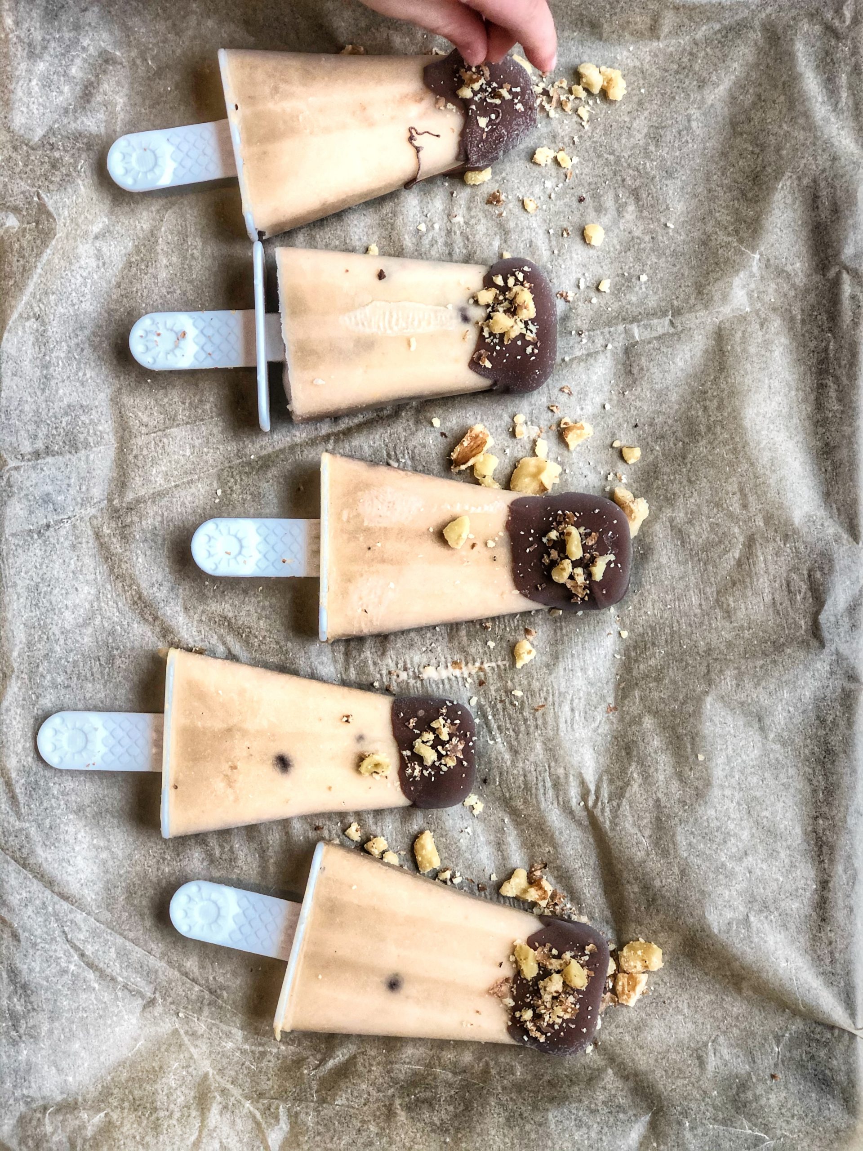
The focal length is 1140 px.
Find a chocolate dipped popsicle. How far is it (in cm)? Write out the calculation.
Position in the image: (276, 746)
Edges: (38, 739), (473, 753)
Size in the image = √((473 - 38)² + (753 - 739)²) = 435 px
Physical size ≈ 13.5 cm
Depth = focal length × physical size / size in the image = 1140 × 13.5 / 435 = 35.4 cm
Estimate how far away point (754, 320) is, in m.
0.368
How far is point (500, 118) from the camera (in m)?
0.355
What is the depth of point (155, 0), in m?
0.362
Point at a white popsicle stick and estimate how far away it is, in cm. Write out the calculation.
Position in the image: (173, 157)
Edges: (108, 166), (233, 147)
Size in the image = √((233 - 108)² + (166 - 147)²) = 126 px
Physical size ≈ 3.9 cm
Depth = focal length × physical size / size in the image = 1140 × 3.9 / 126 = 35.3 cm
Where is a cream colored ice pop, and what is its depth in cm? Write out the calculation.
Position in the image: (430, 549)
Edges: (192, 546), (631, 553)
Size in the image = √((631 - 192)² + (553 - 546)²) = 439 px
Physical size ≈ 13.6 cm
Depth = focal length × physical size / size in the image = 1140 × 13.6 / 439 = 35.3 cm
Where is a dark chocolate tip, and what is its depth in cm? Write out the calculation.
Position in the image: (581, 998)
Edges: (547, 1051), (579, 923)
Size in the image = √((579 - 547)² + (1051 - 923)²) = 132 px
Physical size ≈ 4.0 cm
Depth = focal length × physical size / size in the image = 1140 × 4.0 / 132 = 34.5 cm
